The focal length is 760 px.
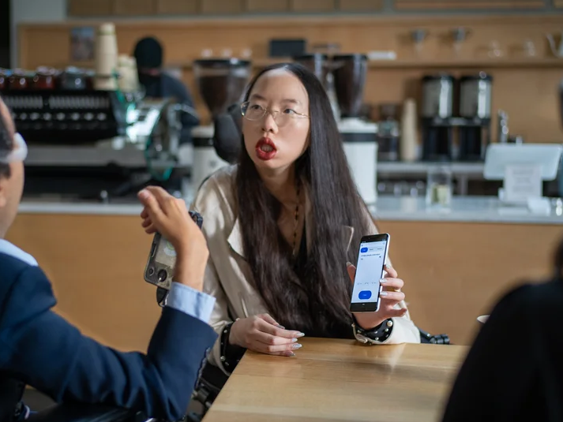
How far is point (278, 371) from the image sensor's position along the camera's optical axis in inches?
57.4

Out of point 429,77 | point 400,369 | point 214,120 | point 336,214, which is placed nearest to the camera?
point 400,369

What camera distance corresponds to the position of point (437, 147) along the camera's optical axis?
627 centimetres

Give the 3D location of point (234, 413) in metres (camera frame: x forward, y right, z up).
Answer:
(1.22, -0.07, -0.32)

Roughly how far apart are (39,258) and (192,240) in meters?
2.17

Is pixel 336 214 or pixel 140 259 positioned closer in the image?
pixel 336 214

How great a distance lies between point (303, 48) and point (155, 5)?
1.39 m

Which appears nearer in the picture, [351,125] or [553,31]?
[351,125]

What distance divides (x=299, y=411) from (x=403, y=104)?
548cm

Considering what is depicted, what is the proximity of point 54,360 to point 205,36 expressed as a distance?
5.83 meters

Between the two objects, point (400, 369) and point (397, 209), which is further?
point (397, 209)

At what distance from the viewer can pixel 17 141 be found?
1156 millimetres

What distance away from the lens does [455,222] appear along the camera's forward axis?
2.96 m

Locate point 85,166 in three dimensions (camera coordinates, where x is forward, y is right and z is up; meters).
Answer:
(3.42, -0.87, 0.20)

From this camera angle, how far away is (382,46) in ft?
21.0

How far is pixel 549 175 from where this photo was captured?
10.7 feet

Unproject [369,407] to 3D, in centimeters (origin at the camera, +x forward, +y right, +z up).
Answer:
(126, 15, -33)

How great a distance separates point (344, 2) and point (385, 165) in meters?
1.53

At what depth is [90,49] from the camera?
22.2 ft

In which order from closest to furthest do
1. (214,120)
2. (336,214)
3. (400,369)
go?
(400,369) < (336,214) < (214,120)

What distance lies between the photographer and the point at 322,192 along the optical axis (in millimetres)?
1876

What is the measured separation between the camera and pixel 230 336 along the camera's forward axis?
1700 mm

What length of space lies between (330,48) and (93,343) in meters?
5.55
